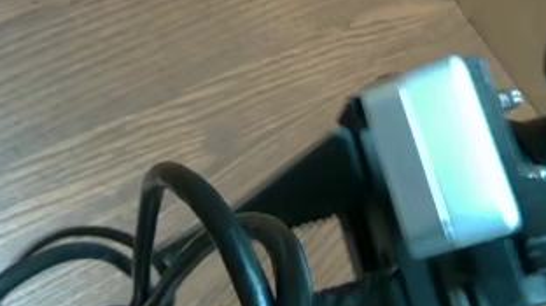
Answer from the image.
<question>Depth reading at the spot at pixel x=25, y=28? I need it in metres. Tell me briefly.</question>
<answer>Approximately 0.482 metres.</answer>
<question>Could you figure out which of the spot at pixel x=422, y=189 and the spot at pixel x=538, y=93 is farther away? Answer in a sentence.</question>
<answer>I'd go with the spot at pixel x=538, y=93.</answer>
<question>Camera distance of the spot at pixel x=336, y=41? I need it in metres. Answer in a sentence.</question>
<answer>It's roughly 0.682 metres from the lens.</answer>
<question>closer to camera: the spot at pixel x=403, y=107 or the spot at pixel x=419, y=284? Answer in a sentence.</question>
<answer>I'd say the spot at pixel x=403, y=107.</answer>
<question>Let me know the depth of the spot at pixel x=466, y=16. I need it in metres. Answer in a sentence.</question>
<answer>The spot at pixel x=466, y=16 sits about 0.865 metres away.</answer>
